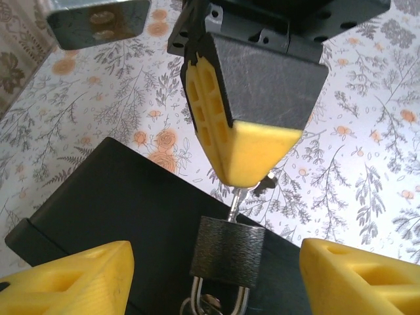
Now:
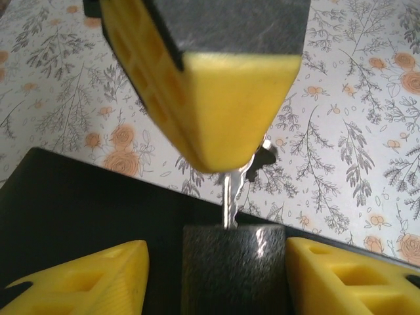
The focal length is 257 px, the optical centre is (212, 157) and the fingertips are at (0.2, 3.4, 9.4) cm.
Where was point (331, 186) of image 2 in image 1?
[341, 221]
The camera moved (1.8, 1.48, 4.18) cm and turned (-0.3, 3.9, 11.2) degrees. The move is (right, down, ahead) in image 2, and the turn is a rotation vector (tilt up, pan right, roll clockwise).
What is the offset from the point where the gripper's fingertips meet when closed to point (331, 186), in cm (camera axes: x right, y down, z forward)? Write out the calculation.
In image 1: (341, 221)
Lens distortion: small
Without the rotation = (341, 221) rotated by (0.3, -3.9, -11.2) degrees = (329, 194)
Disparity in y = 194 - 186 = 8 px, too small to triangulate
Depth by eye: about 28.5 cm
Right of the camera: about 13.4 cm
Down from the camera: about 3.2 cm
From the fingertips = (right, down, depth) - fingertips = (13.4, 3.2, 28.5) - (0.2, 3.4, 9.4) = (13.2, -0.2, 19.1) cm
Between the fingers? no
